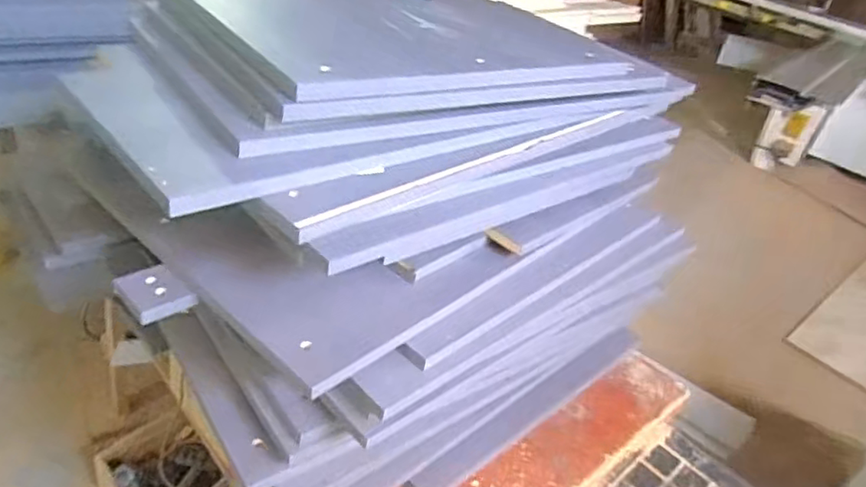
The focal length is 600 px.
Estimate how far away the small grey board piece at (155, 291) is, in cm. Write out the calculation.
Edges: (112, 282), (197, 303)
True size ~ 9.8 cm
Size in pixels = sqrt((197 - 112)**2 + (303 - 282)**2) = 88 px
Distance = focal length * true size / size in pixels = 600 * 9.8 / 88 = 66.8 cm
